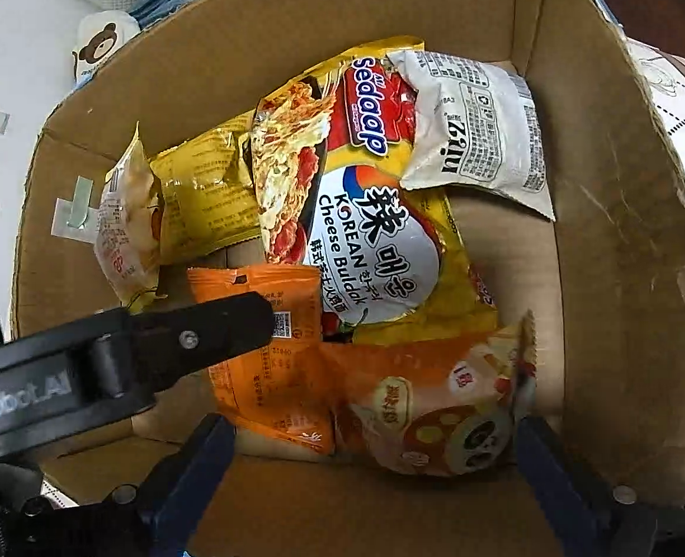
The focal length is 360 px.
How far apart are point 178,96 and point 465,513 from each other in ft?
0.929

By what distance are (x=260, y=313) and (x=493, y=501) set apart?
0.392ft

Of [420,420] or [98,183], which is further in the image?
[98,183]

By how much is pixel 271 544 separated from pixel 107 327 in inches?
3.80

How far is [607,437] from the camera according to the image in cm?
10.5

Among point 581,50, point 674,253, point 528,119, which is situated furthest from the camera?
point 528,119

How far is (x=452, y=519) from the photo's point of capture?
113mm

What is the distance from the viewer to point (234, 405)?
7.41 inches

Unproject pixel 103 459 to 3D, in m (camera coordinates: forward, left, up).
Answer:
(0.192, 0.172, -0.119)

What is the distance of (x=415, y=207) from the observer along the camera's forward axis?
159mm

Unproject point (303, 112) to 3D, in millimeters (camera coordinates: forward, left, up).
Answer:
(190, 23, 93)

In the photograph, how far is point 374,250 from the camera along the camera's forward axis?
16.5 cm

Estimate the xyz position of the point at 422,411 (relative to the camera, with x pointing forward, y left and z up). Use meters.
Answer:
(0.135, -0.031, -0.052)

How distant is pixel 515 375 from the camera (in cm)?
13.0

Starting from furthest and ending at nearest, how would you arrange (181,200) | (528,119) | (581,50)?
(181,200)
(528,119)
(581,50)

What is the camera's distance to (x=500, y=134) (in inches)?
5.77

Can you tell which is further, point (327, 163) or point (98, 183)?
point (98, 183)

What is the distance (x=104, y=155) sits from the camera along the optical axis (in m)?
0.252

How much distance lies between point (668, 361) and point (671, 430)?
2.1 cm

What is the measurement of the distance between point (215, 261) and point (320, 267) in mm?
101

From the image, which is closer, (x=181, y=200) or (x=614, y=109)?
(x=614, y=109)

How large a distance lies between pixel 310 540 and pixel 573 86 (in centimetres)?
20.4

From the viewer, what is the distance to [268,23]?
160 mm
